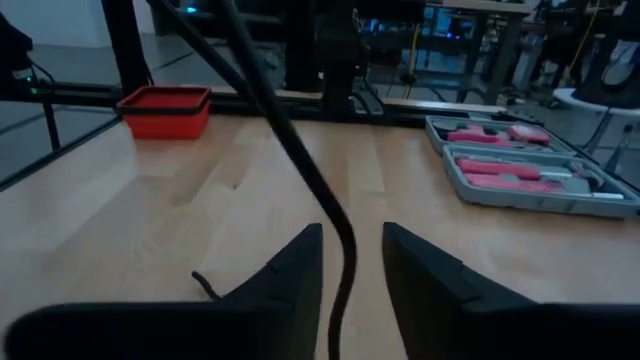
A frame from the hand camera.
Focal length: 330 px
The camera is separated from pixel (424,134) by 550 mm.
The distance from pixel (97,95) to pixel (218,253) is 494 mm.
Between pixel (97,95) and pixel (486,154), the one that lies farther from the camera is pixel (97,95).
Of pixel (555,25) and pixel (464,192), the lower depth value goes to pixel (464,192).
